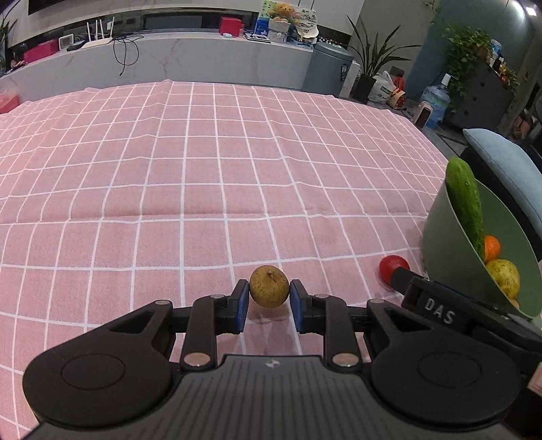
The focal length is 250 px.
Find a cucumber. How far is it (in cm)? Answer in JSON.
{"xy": [464, 200], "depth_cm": 18.8}
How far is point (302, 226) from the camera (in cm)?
23.8
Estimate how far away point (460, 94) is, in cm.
173.9
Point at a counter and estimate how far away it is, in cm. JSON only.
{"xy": [203, 169], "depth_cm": 25.9}
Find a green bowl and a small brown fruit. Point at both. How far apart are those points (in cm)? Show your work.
Green bowl: pixel (440, 234), depth ~ 20.0 cm
Small brown fruit: pixel (269, 286), depth ~ 14.8 cm
Offset across the image ~ 16.2 cm
Depth offset = 20.0 - 14.8 = 5.2 cm
Distance = sqrt(offset across the image**2 + depth offset**2) = sqrt(16.2**2 + 5.2**2) = 17.0 cm
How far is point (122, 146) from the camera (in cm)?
25.8
